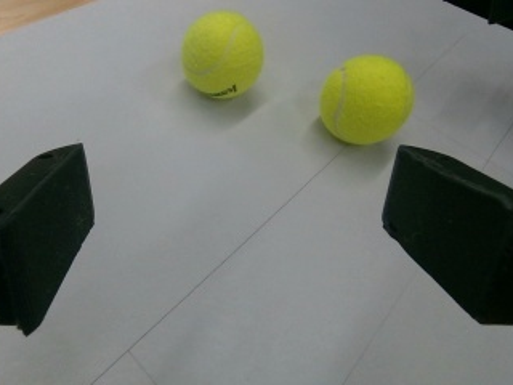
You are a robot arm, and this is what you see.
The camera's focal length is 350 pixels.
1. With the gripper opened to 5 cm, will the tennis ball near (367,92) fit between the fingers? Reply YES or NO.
NO
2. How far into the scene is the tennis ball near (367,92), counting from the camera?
23.8 cm
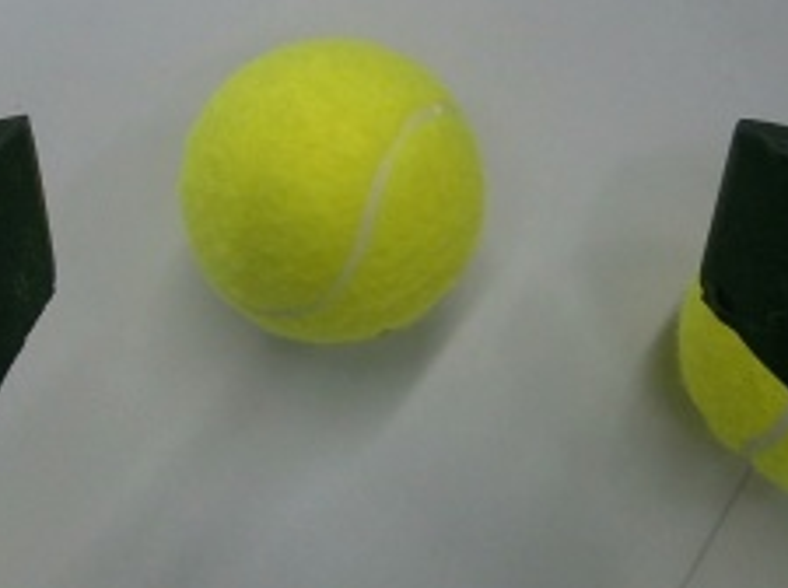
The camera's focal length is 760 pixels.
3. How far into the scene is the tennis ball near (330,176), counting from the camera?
13.8 cm
